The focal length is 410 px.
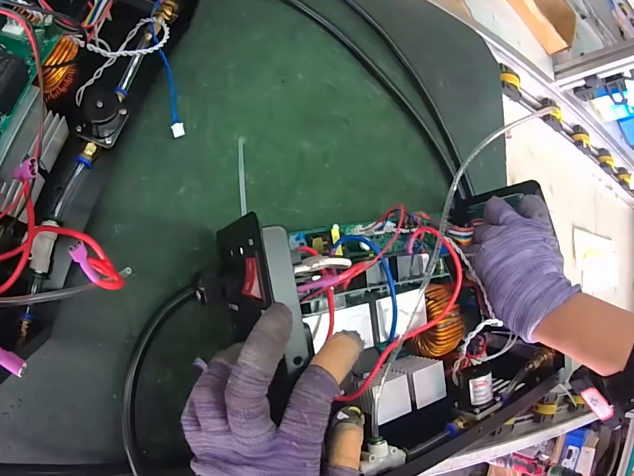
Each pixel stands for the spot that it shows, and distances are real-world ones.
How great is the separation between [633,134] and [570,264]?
560mm

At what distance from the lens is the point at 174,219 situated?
310 mm

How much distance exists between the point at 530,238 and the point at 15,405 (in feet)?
1.462

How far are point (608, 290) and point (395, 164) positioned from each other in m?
0.845

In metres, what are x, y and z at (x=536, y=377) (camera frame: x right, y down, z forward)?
(0.220, 0.132, 0.341)

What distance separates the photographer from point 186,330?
0.298 meters

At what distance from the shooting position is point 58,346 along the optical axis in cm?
25.9

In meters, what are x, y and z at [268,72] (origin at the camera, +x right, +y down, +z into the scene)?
(-0.044, -0.159, 0.364)

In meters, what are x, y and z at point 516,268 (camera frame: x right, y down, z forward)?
(0.166, 0.023, 0.306)

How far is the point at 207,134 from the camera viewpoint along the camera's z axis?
32.6 centimetres

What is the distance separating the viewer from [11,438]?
0.224 metres

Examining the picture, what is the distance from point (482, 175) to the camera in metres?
0.487

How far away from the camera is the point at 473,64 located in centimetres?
51.5

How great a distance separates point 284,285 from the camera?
0.215 meters

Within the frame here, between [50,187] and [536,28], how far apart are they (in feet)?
2.658

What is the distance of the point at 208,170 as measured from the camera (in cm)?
32.3
